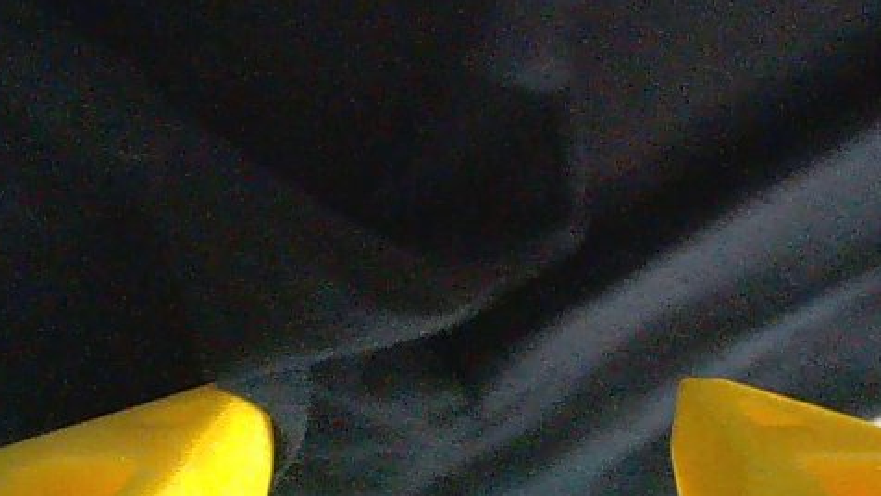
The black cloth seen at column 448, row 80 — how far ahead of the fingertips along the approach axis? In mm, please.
28
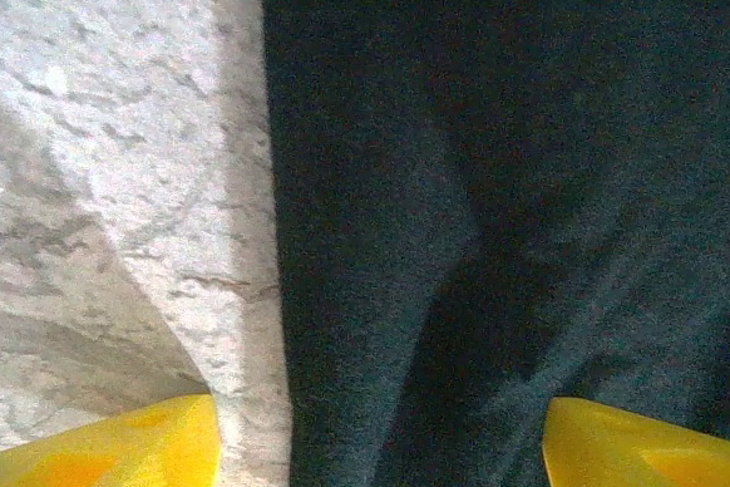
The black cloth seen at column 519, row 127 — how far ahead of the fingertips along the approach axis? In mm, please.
9
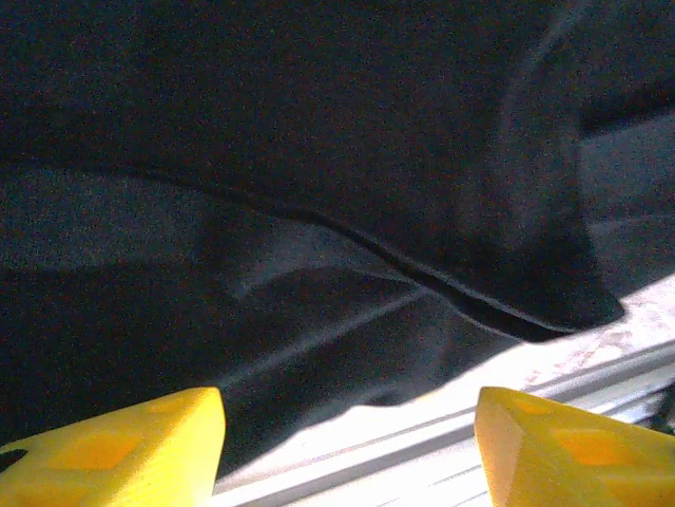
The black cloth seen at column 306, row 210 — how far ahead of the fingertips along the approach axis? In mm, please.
38
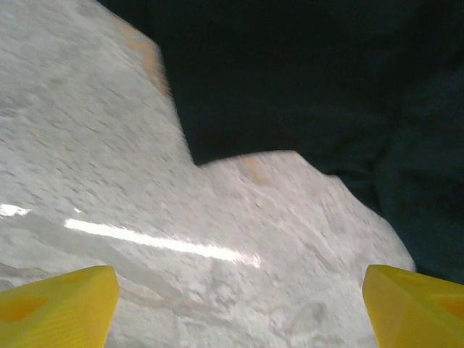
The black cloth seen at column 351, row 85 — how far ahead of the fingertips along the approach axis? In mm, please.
112
